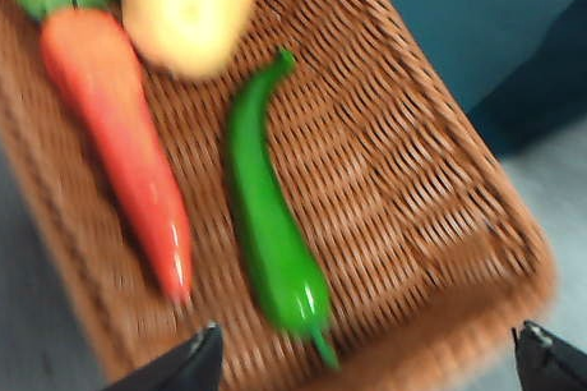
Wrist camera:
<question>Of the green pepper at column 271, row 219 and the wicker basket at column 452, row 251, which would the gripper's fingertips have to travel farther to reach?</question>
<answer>the wicker basket</answer>
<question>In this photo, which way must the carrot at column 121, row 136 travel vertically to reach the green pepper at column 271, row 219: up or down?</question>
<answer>down</answer>
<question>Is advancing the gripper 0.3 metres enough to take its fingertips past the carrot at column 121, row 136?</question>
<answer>yes</answer>
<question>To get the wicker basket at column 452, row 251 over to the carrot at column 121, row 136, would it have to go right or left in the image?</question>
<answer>left</answer>
